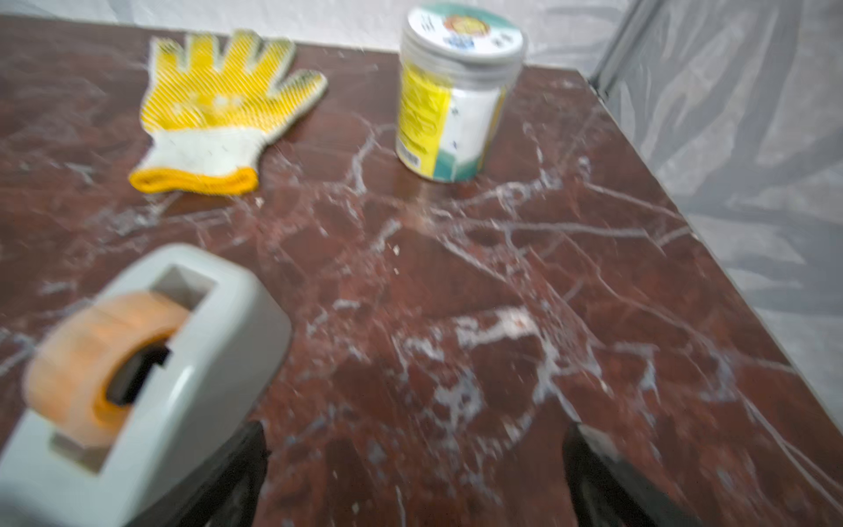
How far must the end effector travel sideways and vertically to aim directly at the tape dispenser at pixel (151, 364)? Round it. Reply in plain English.

Getting the TCP in line with the tape dispenser at pixel (151, 364) takes 9 cm left and 1 cm up.

